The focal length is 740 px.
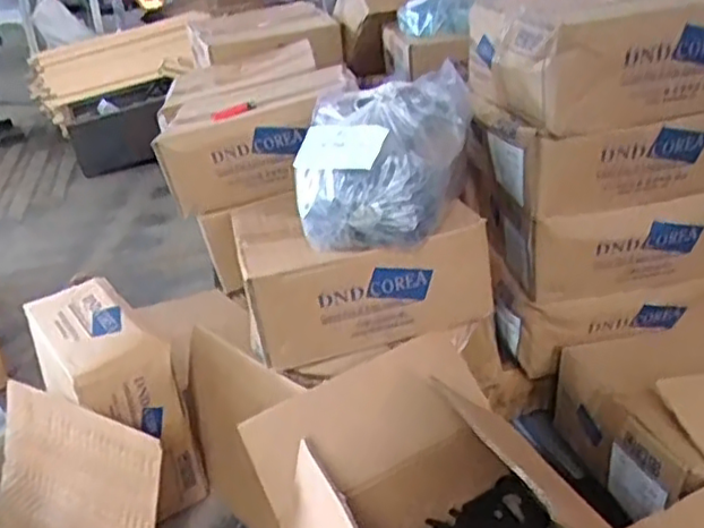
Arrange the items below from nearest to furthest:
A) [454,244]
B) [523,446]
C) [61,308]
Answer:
[523,446] < [454,244] < [61,308]

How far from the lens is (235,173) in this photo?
121.8 centimetres

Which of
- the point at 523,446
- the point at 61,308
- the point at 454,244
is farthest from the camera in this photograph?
the point at 61,308

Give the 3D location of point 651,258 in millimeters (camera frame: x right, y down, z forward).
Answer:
(408, -7, 1014)

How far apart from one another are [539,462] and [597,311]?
0.962 feet

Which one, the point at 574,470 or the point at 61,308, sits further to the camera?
the point at 61,308

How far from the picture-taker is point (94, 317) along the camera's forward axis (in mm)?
1146

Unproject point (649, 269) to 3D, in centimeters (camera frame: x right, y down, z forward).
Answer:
(40.5, 0.7, 101.3)

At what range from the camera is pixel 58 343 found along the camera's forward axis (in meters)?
1.11

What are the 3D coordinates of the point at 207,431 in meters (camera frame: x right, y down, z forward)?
(-0.230, 0.266, 1.183)

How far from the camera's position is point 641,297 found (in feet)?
3.37

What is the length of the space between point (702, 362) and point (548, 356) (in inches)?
8.99

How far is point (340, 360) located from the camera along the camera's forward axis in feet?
3.32

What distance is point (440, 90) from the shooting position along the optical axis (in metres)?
1.08

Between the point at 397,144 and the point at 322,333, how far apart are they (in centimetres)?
26.9

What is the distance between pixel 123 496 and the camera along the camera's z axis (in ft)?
3.12

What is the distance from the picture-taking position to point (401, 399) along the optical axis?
94.2cm

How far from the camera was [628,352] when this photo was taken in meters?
1.05

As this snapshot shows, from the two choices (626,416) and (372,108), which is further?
(372,108)

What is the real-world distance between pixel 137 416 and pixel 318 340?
28.3cm

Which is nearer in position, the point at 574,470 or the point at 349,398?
the point at 349,398

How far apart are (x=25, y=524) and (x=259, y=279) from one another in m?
0.51

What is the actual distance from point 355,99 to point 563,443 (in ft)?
1.97
